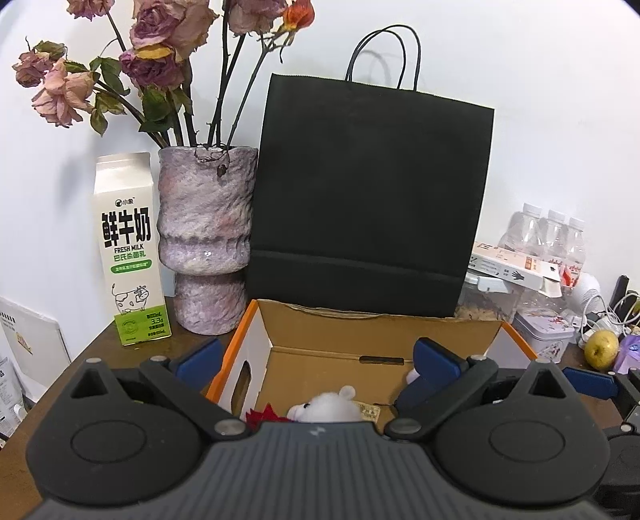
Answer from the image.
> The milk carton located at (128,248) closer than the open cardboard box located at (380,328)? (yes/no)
yes
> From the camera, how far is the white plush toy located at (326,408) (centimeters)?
22.4cm
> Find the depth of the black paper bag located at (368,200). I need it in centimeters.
30.7cm
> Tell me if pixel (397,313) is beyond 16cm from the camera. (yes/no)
yes
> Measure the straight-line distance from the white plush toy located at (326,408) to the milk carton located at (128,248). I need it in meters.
0.266m
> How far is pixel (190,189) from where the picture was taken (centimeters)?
28.9cm
